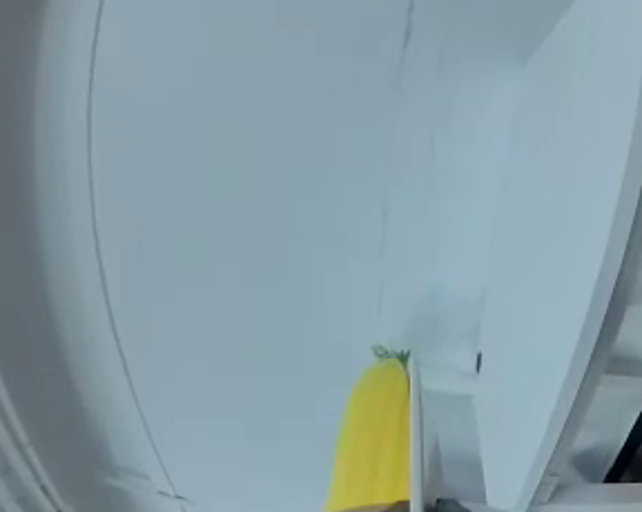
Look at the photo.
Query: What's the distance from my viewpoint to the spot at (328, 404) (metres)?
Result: 1.164 metres.
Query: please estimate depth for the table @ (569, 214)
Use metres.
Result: 0.362 metres.
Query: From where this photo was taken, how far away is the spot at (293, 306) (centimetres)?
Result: 112.1 centimetres.
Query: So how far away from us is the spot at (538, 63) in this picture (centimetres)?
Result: 62.5 centimetres.
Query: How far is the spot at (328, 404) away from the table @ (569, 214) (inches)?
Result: 41.2 inches.
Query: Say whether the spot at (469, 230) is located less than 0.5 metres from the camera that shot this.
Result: No.
